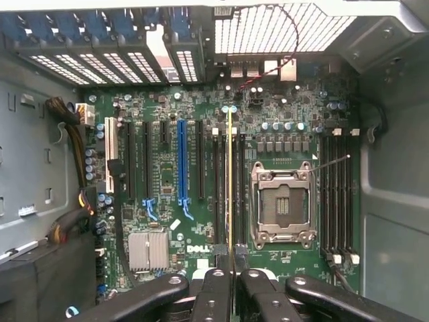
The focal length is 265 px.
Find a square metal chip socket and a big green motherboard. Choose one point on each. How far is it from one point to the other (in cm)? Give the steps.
Square metal chip socket: pixel (281, 204), depth ≈ 30.6 cm
Big green motherboard: pixel (164, 177), depth ≈ 31.0 cm
Offset in the image plane ≈ 14.0 cm
Depth offset = 31.0 - 30.6 = 0.4 cm
Distance = sqrt(offset in the image plane^2 + depth offset^2) = sqrt(14.0^2 + 0.4^2) = 14.0 cm
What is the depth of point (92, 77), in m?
0.274
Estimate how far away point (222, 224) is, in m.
0.307
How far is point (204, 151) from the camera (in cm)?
30.8
